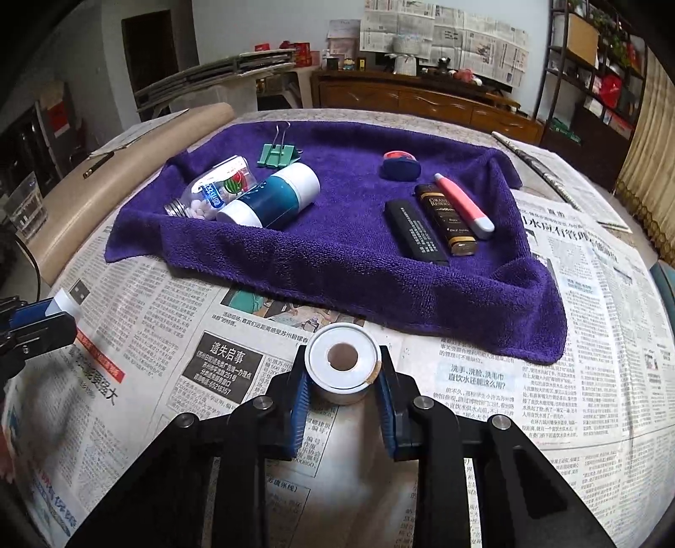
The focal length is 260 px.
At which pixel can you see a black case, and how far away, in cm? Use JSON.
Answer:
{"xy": [416, 232], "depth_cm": 16.4}

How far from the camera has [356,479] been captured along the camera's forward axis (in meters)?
0.09

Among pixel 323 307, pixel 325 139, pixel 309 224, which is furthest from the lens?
pixel 325 139

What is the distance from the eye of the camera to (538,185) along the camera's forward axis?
10.25 inches

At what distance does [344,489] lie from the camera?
89 mm

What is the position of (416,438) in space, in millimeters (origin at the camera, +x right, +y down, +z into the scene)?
(22, 45, 67)

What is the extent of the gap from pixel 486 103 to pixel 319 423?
2181 mm

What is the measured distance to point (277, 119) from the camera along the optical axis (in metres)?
0.40

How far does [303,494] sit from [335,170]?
0.26 m

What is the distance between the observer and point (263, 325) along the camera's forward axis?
5.52 inches

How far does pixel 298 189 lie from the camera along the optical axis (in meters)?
0.17

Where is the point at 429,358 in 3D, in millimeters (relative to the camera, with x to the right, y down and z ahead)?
(45, 37, 127)

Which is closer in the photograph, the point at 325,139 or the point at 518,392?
the point at 518,392

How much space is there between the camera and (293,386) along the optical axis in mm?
88

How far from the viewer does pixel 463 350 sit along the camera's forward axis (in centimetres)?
12.9

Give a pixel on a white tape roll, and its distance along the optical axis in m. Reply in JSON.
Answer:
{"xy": [342, 366], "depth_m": 0.104}

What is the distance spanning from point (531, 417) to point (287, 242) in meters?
0.16

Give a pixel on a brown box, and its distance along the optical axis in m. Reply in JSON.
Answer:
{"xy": [444, 219], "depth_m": 0.175}

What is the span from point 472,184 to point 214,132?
1.507 feet
